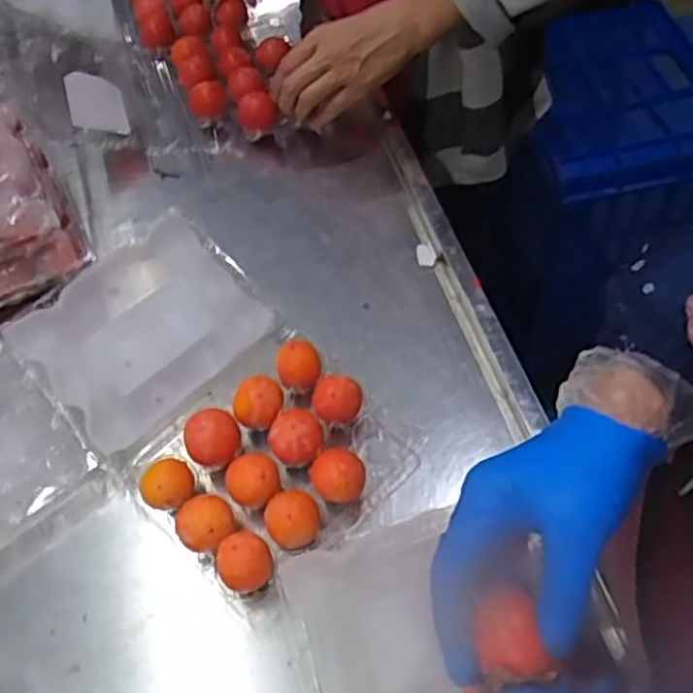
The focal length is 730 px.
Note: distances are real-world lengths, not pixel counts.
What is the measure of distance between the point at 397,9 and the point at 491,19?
0.297 feet

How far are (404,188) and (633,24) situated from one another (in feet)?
2.48

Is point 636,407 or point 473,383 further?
point 473,383

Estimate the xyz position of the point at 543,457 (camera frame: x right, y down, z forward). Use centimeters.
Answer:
(10.2, 5.7, 37.7)

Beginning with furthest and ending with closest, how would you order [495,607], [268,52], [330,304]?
1. [268,52]
2. [330,304]
3. [495,607]

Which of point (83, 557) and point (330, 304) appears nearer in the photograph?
point (83, 557)

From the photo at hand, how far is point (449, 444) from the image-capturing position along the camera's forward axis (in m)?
0.59

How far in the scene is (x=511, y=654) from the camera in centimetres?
35.0

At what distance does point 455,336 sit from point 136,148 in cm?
39.4

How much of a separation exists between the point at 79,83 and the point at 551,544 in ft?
2.33

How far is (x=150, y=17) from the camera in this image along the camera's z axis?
2.893 ft

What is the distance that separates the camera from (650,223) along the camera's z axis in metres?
1.17

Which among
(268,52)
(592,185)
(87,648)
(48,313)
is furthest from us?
(592,185)

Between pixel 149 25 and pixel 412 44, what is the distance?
35.7 cm

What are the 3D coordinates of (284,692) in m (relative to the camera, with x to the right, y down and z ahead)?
(-0.042, 0.236, 0.497)

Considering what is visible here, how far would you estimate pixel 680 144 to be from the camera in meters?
1.08

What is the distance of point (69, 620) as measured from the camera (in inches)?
21.32

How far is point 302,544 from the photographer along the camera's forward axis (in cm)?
52.9

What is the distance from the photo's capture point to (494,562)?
363mm

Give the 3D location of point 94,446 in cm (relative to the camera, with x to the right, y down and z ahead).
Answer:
(-20.4, 8.1, 59.1)

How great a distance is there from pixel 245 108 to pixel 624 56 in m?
0.77

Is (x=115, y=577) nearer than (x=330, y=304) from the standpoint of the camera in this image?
Yes

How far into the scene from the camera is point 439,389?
24.45 inches
